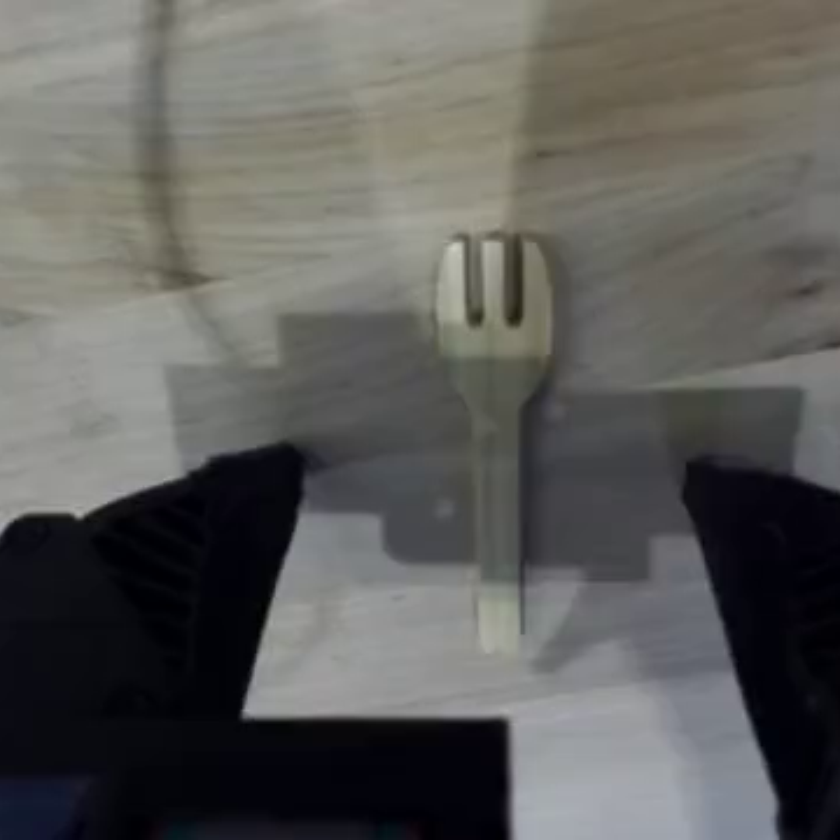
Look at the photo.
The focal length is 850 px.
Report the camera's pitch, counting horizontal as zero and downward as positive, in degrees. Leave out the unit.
62
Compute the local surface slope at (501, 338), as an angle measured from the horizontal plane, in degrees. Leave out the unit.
7
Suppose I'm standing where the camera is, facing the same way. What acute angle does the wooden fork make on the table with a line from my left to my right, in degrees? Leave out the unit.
87
